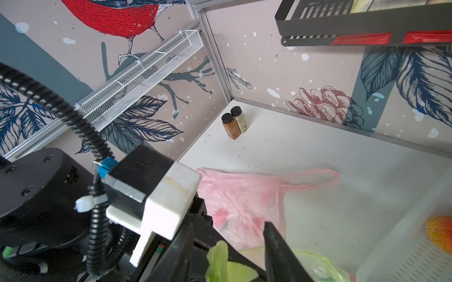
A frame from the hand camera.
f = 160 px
Locate a pink bag with one point.
(244, 195)
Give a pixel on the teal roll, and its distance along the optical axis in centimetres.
I can't spot any teal roll.
